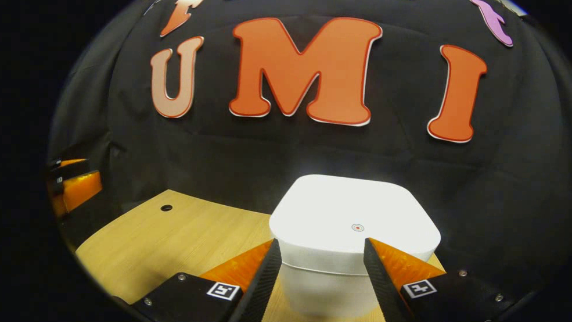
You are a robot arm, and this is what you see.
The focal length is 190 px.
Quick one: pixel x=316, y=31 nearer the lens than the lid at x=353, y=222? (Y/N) N
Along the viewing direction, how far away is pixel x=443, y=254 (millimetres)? around 427 millimetres
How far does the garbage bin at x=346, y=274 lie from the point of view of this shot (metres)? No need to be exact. around 0.15 metres
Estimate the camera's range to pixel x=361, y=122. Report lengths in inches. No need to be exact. around 15 inches
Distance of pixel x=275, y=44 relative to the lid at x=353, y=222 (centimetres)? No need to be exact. around 42 centimetres
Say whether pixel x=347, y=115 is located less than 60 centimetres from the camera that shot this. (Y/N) Y
